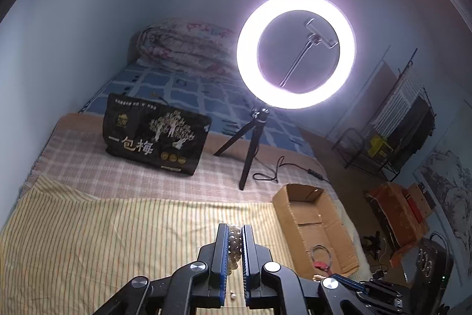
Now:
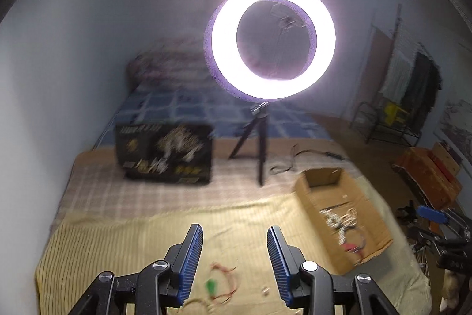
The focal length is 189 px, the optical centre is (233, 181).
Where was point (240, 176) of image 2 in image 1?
[223, 175]
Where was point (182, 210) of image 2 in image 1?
[160, 198]
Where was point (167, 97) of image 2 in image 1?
[164, 77]
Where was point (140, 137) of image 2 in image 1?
[132, 113]
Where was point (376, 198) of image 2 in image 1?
[348, 224]
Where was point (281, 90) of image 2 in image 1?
[288, 101]
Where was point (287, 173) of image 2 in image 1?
[269, 182]
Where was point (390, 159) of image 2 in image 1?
[365, 188]
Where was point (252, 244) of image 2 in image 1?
hidden
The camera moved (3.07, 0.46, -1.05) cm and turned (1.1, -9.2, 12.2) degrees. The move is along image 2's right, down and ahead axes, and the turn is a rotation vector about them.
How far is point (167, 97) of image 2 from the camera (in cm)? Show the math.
Match in image 1: (164, 77)
Lens distortion: too large to triangulate
Depth ≈ 87.9 cm
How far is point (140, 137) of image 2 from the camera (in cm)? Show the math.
Match in image 1: (132, 113)
Lens distortion: too large to triangulate
Depth ≈ 37.4 cm
